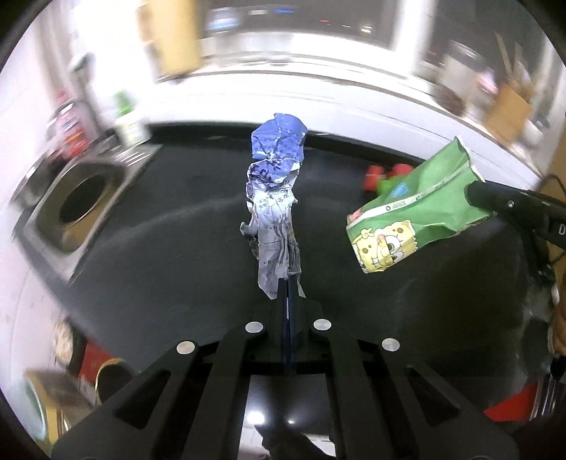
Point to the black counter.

(177, 269)

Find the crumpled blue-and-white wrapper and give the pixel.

(274, 198)

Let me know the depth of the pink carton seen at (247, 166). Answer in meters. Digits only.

Not visible.

